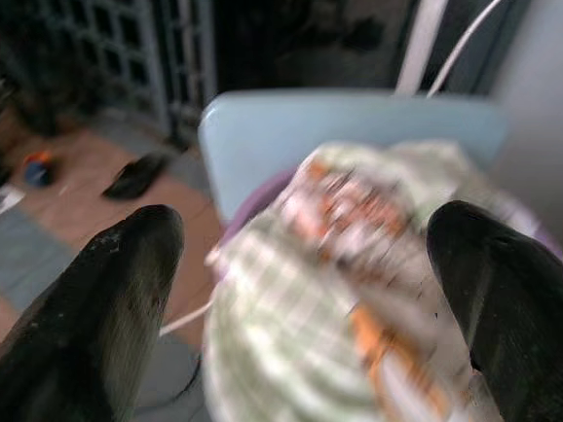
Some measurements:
Give me the depth of point (374, 162). In centimetres, please.
36.6
Depth estimate for point (401, 214), please. In centimetres, please.
34.1
Point (478, 353) is how far from the camera? In centimetres, please.
8.0
How far away from the viewer does point (310, 236) sit? In centimetres, please.
33.1
From where this photo was taken, how far away is point (241, 285)? In centimetres, please.
31.8
please estimate depth for point (235, 220)
In centimetres, please.
39.7
Report the depth value at point (0, 247). In centimetres, please.
102.5
